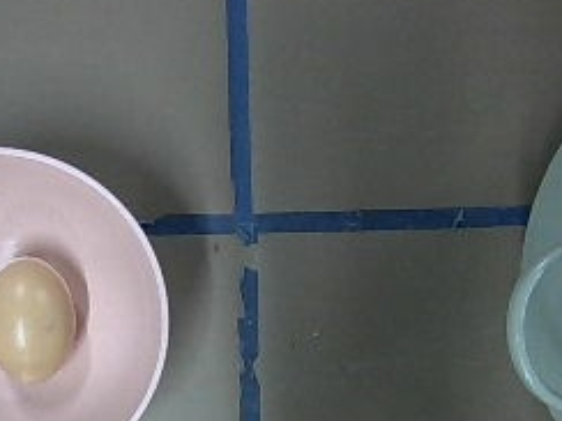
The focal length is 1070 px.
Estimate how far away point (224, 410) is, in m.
0.532
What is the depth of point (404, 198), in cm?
52.2
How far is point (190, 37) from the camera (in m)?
0.514
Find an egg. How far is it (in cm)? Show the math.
Location: (26, 300)
Edge pixels: (28, 258), (28, 383)
Size in pixels = 383 − 258 = 125 px
Actual size ≈ 5.8 cm
Distance from the camera = focal length × actual size ÷ size in pixels = 1070 × 5.8 ÷ 125 = 49.6 cm
